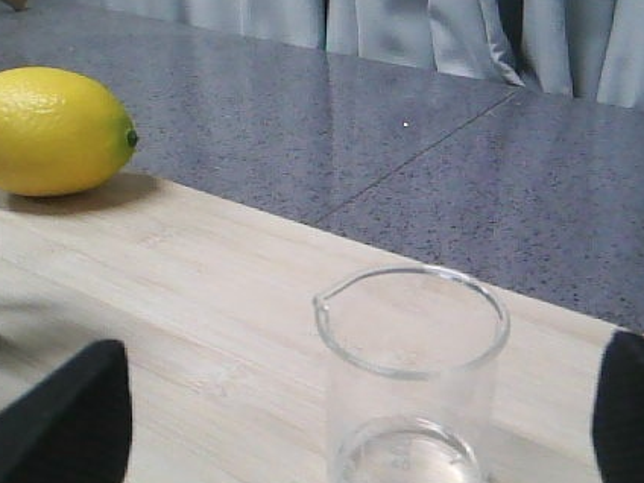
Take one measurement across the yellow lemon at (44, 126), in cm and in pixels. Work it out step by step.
Real span ~ 6.1 cm
Edge pixels: (44, 67), (44, 195)
Span in pixels = 195 - 67 = 128 px
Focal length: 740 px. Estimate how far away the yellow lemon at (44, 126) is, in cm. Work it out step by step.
Depth = focal length * real span / span in pixels = 740 * 6.1 / 128 = 35.3 cm
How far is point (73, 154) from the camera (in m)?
0.348
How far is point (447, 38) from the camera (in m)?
0.651
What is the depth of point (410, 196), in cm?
42.8
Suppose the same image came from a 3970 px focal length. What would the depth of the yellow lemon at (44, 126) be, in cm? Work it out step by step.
Depth = focal length * real span / span in pixels = 3970 * 6.1 / 128 = 189.2 cm
